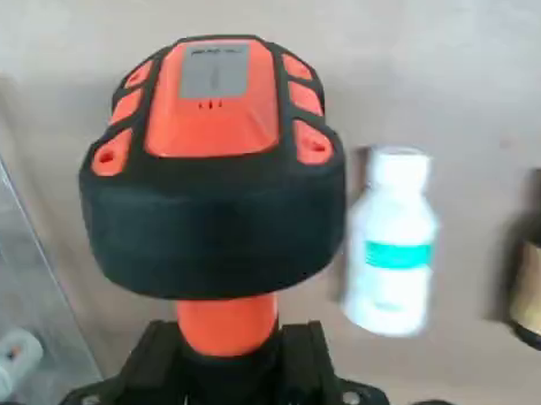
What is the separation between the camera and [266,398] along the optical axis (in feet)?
0.404

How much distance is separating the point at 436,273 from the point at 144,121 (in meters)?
0.230

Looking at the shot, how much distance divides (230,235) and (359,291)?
0.594 feet

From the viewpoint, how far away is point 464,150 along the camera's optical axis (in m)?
0.254

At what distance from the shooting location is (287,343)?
128 mm

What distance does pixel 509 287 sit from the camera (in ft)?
0.908

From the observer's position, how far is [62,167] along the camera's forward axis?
27.7 cm

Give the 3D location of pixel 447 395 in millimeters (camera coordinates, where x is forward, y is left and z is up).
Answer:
(304, -121, -132)

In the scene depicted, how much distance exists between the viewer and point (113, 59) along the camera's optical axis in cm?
25.4

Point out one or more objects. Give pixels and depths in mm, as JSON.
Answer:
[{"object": "white bottle", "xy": [389, 243], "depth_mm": 232}, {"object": "barcode scanner", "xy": [215, 170], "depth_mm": 84}]

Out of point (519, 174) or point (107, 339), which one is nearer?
point (519, 174)

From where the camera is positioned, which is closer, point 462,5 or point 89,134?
point 462,5

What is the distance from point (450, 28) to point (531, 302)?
0.156 metres

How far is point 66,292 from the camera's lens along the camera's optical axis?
0.305m

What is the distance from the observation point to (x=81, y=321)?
31.1 centimetres

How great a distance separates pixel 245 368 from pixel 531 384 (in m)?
0.267

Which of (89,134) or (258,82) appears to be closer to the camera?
(258,82)

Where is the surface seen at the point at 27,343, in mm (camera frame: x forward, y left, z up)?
(306, 170, -99)
